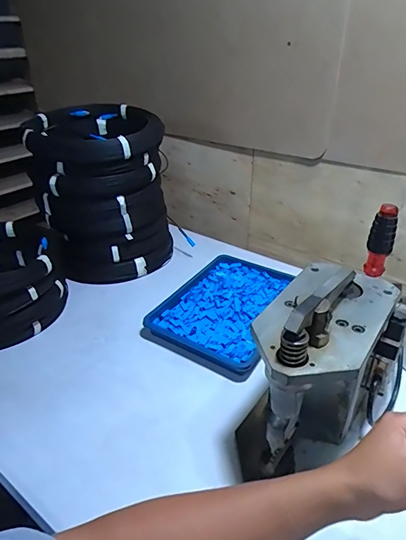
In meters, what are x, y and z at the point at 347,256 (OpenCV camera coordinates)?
(0.374, -0.034, 1.025)

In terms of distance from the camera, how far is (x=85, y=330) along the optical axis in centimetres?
80.9

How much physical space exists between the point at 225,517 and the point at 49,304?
0.55 meters

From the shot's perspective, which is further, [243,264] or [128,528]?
[243,264]

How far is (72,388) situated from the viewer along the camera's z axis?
2.212 ft

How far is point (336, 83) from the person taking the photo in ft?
2.78

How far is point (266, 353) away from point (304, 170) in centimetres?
66.6

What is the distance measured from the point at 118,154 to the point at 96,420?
1.625 ft

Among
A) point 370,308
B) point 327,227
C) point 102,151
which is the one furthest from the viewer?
point 327,227

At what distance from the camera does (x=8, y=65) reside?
47.73 inches

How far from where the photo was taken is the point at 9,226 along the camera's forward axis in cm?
84.8

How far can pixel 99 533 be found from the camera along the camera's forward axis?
0.36 m

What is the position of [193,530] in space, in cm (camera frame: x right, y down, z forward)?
(-0.8, 23.4, 35.6)

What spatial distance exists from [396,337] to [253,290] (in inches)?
14.40

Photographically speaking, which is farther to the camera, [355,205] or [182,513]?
[355,205]

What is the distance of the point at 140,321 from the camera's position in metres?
0.82

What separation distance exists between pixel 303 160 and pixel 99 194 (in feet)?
1.63

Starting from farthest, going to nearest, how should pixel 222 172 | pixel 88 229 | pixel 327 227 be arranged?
pixel 222 172, pixel 327 227, pixel 88 229

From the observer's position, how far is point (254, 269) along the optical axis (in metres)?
0.95

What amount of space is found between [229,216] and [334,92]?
18.98 inches

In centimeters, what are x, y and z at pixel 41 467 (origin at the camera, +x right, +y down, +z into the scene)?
(-22.5, 27.6, 55.2)

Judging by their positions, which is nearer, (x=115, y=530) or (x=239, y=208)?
(x=115, y=530)

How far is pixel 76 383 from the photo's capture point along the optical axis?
0.69 metres
